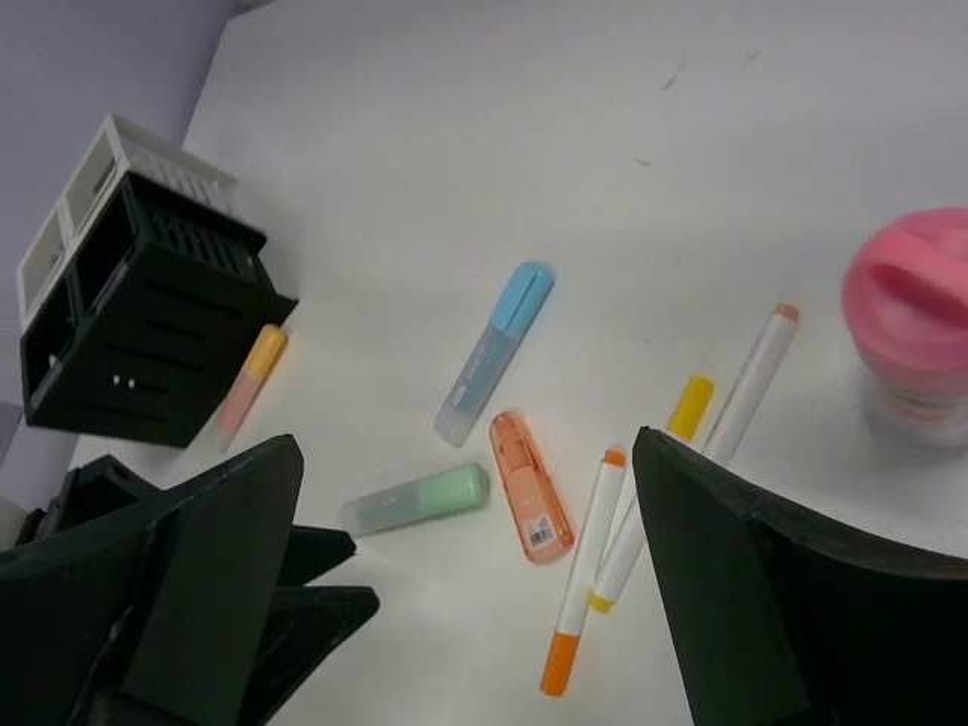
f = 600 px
axial distance tip to the orange-capped marker at pixel 593,537 (cm): 4.2
required lateral move for the orange-capped marker at pixel 593,537: right
axial distance tip to the black slotted organiser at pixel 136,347 (cm): 21.9
